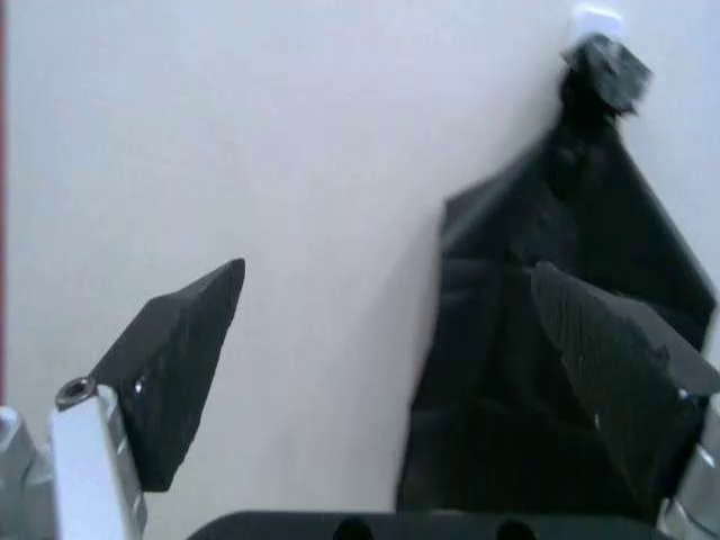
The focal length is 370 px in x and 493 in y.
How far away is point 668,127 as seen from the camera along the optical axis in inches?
15.14

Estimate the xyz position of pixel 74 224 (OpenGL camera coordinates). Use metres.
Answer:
(-0.314, 0.040, -0.398)

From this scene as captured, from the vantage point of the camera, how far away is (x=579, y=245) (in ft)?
1.258

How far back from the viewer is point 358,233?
399mm

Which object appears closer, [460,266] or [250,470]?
[460,266]

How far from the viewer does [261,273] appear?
40.4cm

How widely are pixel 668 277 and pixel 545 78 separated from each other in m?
0.198

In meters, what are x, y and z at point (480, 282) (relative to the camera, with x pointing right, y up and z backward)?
(0.121, -0.008, -0.358)

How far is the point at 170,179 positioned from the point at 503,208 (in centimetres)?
34.9

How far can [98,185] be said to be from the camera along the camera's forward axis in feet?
1.287

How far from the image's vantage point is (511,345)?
406mm

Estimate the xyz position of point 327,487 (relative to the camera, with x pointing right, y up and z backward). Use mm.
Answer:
(-36, -194, -435)

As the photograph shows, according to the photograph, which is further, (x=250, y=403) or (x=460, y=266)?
(x=250, y=403)

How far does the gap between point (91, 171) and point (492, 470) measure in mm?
516

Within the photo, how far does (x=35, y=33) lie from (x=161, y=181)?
0.166 metres

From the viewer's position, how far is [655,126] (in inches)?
15.14

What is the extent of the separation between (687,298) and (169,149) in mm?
552

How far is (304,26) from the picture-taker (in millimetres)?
372

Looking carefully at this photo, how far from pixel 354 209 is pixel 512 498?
31.3 centimetres

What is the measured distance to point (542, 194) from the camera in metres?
0.369
